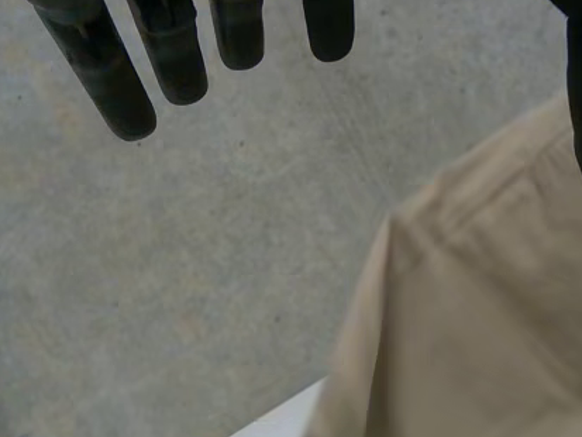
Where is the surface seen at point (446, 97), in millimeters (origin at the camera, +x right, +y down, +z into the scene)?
(210, -163, 744)

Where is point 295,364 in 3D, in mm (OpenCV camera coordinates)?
(6, 191, 717)

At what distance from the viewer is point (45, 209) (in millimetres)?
685

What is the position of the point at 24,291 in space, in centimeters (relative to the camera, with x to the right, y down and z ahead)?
(-31.4, 8.7, 68.2)

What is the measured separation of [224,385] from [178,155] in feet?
0.968

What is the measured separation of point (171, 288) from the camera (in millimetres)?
700

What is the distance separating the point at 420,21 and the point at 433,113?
4.79 inches

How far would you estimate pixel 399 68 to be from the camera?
2.416 feet

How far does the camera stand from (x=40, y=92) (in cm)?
68.6

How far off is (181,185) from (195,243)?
0.240 ft

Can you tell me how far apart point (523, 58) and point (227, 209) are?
18.04 inches

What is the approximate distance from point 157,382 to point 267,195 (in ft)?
0.894

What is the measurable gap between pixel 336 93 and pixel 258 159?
0.133m

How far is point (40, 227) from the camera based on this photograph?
68.4 cm

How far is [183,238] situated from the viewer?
70.2 centimetres

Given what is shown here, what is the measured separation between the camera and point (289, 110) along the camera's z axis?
719mm

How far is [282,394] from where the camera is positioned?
28.08 inches

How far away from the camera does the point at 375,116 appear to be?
0.732 metres
